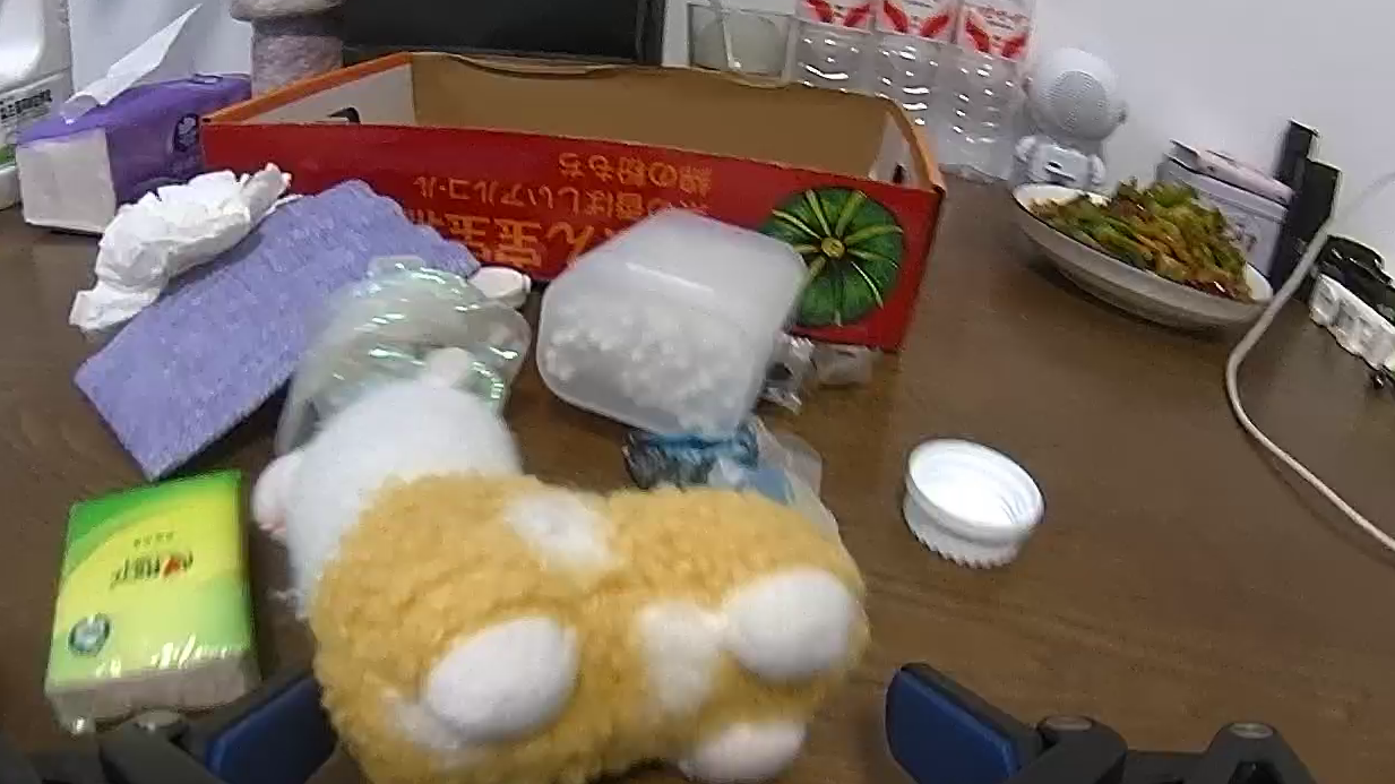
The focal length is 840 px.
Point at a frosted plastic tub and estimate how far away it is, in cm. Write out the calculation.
Location: (670, 324)
Edges: (553, 280), (775, 359)
Apparent size = √((775 − 553)² + (359 − 280)²) = 236 px
Physical size ≈ 7.0 cm
Distance = focal length × physical size / apparent size = 840 × 7.0 / 236 = 24.9 cm
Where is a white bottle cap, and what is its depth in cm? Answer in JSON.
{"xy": [972, 502], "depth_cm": 22.5}
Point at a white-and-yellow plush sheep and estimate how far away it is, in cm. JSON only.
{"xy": [579, 618], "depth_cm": 13.2}
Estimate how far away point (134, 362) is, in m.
0.263
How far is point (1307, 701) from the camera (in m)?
0.182
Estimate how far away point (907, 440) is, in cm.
28.0
